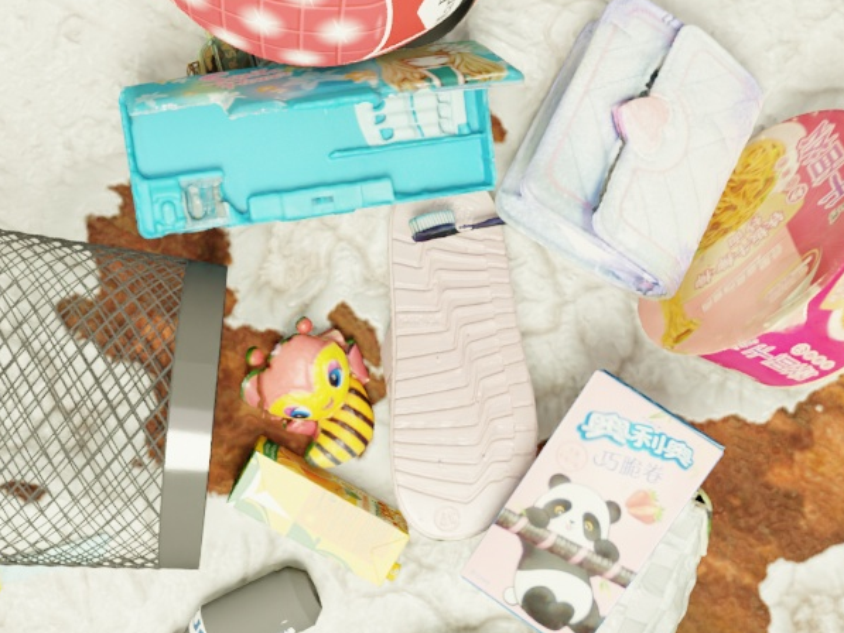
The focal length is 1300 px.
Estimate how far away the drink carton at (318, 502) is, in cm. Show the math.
Opposite edges: (244, 470), (401, 556)
Real span across the view ≈ 12.0 cm
Span in pixels = √((401 − 244)² + (556 − 470)²) = 179 px
Depth = focal length × real span / span in pixels = 1300 × 12.0 / 179 = 87.2 cm
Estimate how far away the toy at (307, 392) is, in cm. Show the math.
Opposite edges: (307, 318), (308, 461)
Real span across the view ≈ 9.5 cm
Span in pixels = √((308 − 307)² + (461 − 318)²) = 143 px
Depth = focal length × real span / span in pixels = 1300 × 9.5 / 143 = 86.4 cm
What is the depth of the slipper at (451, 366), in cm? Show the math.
Opposite edges: (450, 196), (468, 538)
Real span across the view ≈ 22.5 cm
Span in pixels = √((468 − 450)² + (538 − 196)²) = 342 px
Depth = focal length × real span / span in pixels = 1300 × 22.5 / 342 = 85.5 cm
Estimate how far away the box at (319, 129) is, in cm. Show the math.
Opposite edges: (121, 127), (521, 75)
Real span across the view ≈ 23.7 cm
Span in pixels = √((521 − 121)² + (127 − 75)²) = 403 px
Depth = focal length × real span / span in pixels = 1300 × 23.7 / 403 = 76.5 cm
